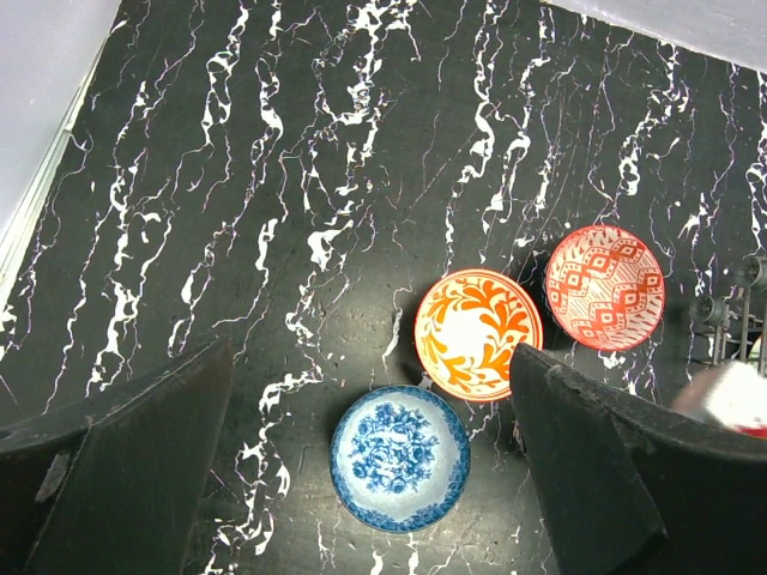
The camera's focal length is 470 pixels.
Once the photo is flipped top to bottom, which side of the frame holds the orange bowl at (605,294), left or right?
[1] left
[2] right
Answer:
2
Turning the picture 90 degrees anticlockwise into portrait, which half would hold the orange bowl at (605,294), the top or bottom?
[1] bottom
[2] top
Answer:
2
